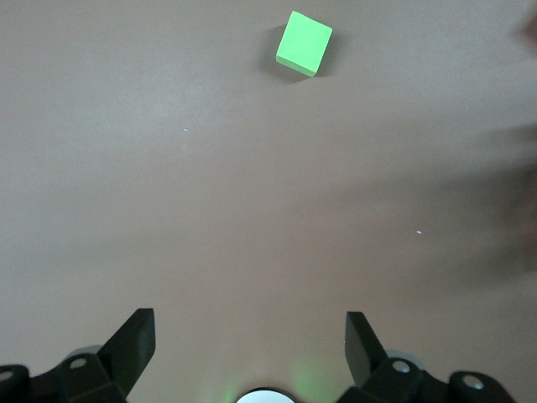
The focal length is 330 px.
How would the gripper need to translate, in its own coordinates, for its tips to touch the green block?
=> 2 inches to the right, 10 inches up and 12 inches forward
